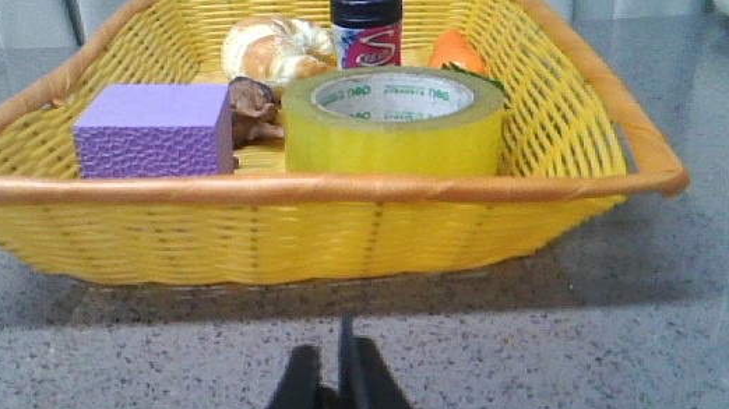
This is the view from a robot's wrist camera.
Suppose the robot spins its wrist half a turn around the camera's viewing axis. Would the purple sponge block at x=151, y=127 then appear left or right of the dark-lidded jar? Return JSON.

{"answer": "right"}

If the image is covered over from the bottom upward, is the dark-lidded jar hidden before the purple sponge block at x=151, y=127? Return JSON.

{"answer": "no"}

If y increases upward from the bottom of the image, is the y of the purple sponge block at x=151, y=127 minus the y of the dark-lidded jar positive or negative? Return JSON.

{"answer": "negative"}

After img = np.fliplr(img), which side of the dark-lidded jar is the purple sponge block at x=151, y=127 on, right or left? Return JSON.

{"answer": "right"}

